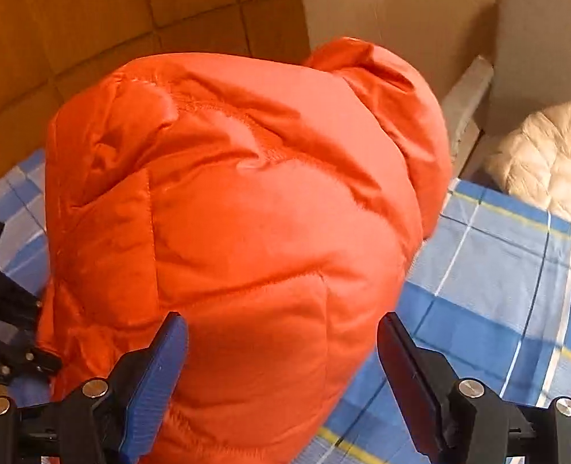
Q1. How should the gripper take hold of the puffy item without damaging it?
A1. Pinch a fold gently

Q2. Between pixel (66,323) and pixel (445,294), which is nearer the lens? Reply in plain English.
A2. Comparing pixel (445,294) with pixel (66,323), the nearer to the camera is pixel (66,323).

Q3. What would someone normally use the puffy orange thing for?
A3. It looks like a padded jacket, which is normally worn to keep warm.

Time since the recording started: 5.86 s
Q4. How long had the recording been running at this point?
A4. It had been running for 5.86 seconds.

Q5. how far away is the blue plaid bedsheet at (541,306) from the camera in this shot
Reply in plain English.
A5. The range from the camera to the blue plaid bedsheet at (541,306) is 26.7cm.

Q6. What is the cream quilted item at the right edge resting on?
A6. The blue checked fabric

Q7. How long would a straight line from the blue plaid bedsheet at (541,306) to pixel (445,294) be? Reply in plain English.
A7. The distance of the blue plaid bedsheet at (541,306) from pixel (445,294) is about 10.1cm.

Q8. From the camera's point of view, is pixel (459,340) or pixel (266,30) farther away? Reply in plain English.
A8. Checking pixel (266,30) against pixel (459,340), the farther from the camera turns out to be pixel (266,30).

